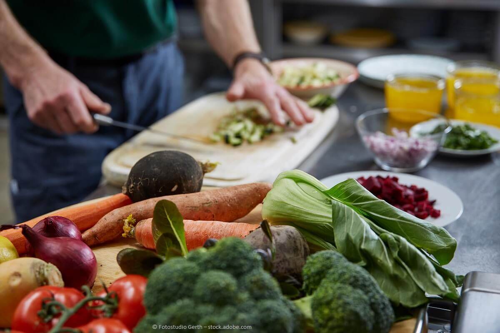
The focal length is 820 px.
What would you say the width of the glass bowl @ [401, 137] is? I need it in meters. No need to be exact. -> ~0.13 metres.
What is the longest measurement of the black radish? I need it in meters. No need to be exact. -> ~0.12 metres.
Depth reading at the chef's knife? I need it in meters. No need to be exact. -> ~1.29 metres.
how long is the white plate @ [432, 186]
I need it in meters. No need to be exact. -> ~0.19 metres.
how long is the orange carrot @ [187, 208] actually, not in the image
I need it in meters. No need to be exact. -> ~0.24 metres.
